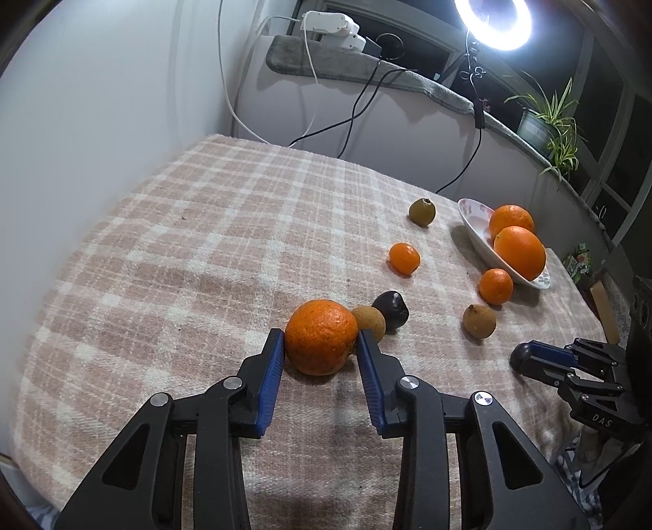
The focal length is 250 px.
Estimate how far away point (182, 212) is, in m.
0.189
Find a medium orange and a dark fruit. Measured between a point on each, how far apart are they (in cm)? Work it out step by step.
Medium orange: at (322, 330), depth ≈ 10.7 cm
Dark fruit: at (390, 304), depth ≈ 15.4 cm
Gap across the image ≈ 4.4 cm
Depth gap = 15.4 - 10.7 = 4.7 cm
Total distance = √(gap across the image² + depth gap²) = √(4.4² + 4.7²) = 6.4 cm
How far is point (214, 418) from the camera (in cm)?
5.9
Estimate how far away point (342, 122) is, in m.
0.440
